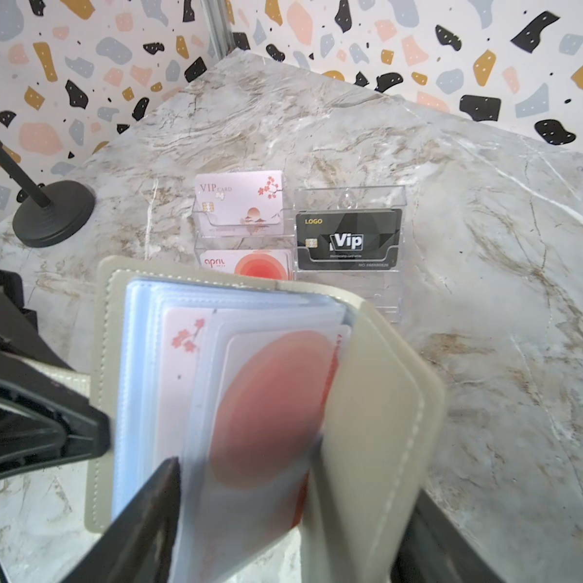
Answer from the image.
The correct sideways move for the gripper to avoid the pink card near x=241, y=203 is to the right.
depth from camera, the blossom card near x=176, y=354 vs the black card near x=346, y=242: closer
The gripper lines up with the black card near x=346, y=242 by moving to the right.
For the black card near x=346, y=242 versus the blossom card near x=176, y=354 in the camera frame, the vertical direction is up.
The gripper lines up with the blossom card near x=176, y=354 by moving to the left.
